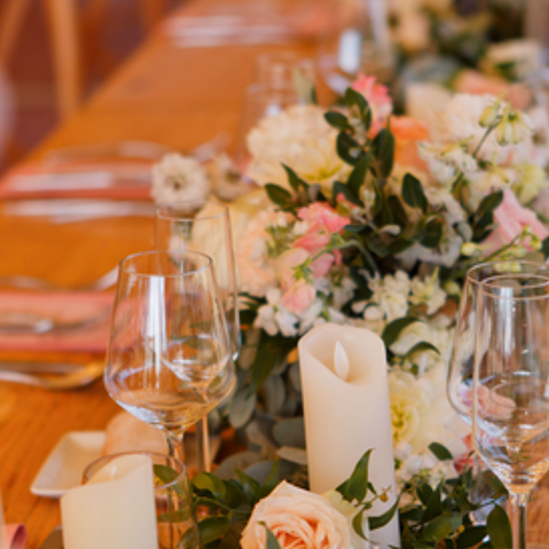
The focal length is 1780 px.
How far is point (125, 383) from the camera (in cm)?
122.1
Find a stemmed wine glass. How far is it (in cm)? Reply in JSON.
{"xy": [517, 387], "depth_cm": 114.6}
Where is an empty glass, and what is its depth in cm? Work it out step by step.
Position in the image: (167, 342)
Edges: (161, 252), (173, 455)
Span in the image = √((173 - 161)² + (455 - 252)²) = 203 px
Physical span ≈ 13.8 cm
Depth = focal length × physical span / span in the image = 1780 × 13.8 / 203 = 121.0 cm
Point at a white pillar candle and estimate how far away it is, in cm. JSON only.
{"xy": [348, 415], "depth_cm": 114.9}
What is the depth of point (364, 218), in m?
1.357
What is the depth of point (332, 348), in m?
1.179
